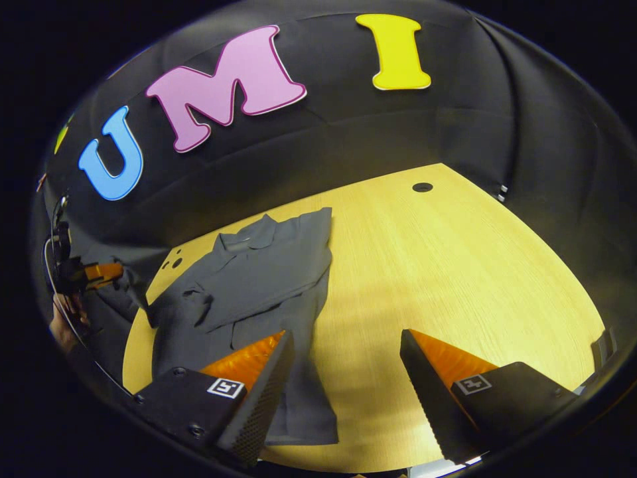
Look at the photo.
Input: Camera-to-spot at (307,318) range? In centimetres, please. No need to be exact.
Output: 28 cm.
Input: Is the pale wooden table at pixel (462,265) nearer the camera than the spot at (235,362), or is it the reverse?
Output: The spot at (235,362).
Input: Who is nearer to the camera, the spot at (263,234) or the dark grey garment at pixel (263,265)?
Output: The dark grey garment at pixel (263,265).
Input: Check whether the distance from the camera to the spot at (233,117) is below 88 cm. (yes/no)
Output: Yes.
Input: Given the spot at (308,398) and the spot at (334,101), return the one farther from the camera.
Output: The spot at (334,101).
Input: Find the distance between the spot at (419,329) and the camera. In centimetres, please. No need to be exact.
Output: 23 cm.
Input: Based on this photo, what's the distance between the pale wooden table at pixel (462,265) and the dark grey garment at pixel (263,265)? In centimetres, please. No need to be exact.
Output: 39 cm.
